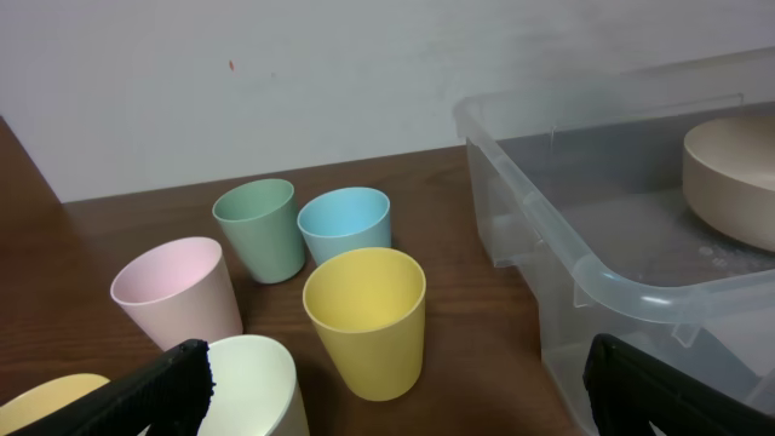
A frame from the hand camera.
Prompt: I want to know the distance between the gripper fingertips and the beige bowl near (730, 143).
Response: approx. 448 mm

Prompt: The container near (612, 277) — how far ahead of the fingertips along the approach axis?
Response: approx. 58 mm

Prompt: Is the yellow cup near (365, 290) at a distance of less than 90 mm from the tips of the gripper fingers? Reply YES or NO.
Response: NO

Prompt: Which way is the container near (612, 277) from the fingertips, left or right, and how far?
Response: 88 mm right

